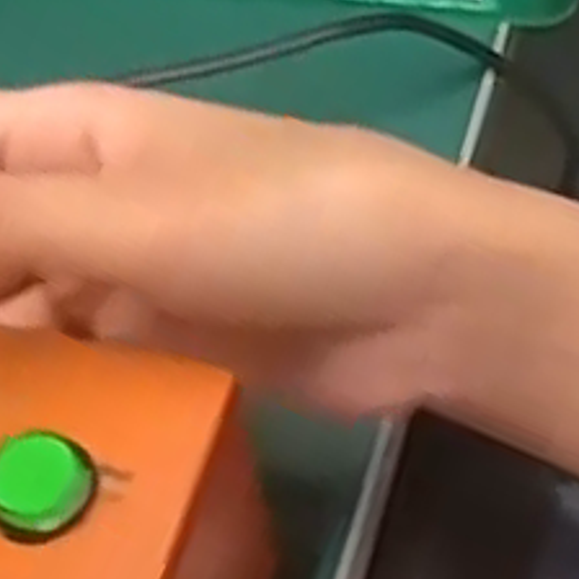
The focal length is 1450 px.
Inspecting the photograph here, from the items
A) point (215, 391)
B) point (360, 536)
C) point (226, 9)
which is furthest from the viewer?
point (226, 9)

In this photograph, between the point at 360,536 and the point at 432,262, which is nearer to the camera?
the point at 432,262

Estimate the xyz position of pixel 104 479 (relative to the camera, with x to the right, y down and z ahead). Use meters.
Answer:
(-0.030, 0.030, 0.236)

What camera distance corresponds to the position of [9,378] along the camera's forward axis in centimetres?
24.8

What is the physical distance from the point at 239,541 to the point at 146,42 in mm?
203

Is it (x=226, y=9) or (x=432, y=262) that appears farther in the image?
(x=226, y=9)

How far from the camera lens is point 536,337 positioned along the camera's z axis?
0.838 ft

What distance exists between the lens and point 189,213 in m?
0.233

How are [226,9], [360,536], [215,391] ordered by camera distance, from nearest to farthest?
[215,391], [360,536], [226,9]

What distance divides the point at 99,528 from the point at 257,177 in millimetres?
61

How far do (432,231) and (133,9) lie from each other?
20.5 centimetres

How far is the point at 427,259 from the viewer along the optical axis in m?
0.245

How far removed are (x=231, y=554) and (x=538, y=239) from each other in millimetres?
80

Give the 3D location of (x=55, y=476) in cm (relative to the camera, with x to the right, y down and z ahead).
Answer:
(-3.7, 2.9, 23.1)

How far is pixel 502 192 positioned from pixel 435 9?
152 mm

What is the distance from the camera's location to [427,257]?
24.5 cm

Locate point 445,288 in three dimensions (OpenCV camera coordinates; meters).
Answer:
(0.027, 0.000, 0.248)

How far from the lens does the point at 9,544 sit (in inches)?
9.11

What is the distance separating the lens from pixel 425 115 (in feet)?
1.246

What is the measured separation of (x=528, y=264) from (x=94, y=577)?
89 mm

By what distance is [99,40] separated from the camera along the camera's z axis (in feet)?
1.422

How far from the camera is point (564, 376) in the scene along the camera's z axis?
0.260 metres
